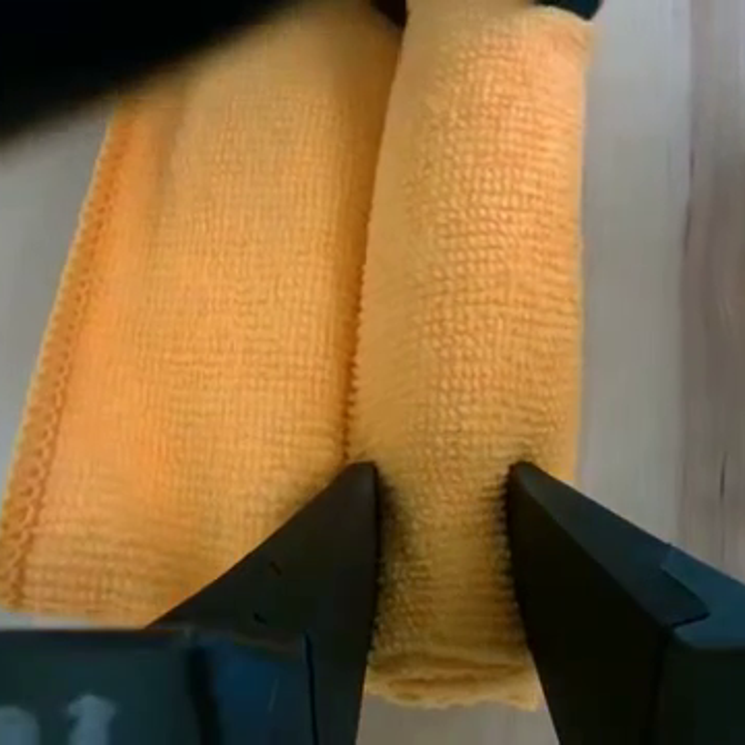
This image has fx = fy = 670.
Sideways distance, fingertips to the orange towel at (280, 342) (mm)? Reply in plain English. Lining my fingers up with the orange towel at (280, 342) takes a sideways move of 25 millimeters left.
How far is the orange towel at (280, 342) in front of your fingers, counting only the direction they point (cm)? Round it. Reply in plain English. Counting only the direction the gripper points, the orange towel at (280, 342) is ahead of the jaw tips by 1 centimeter.
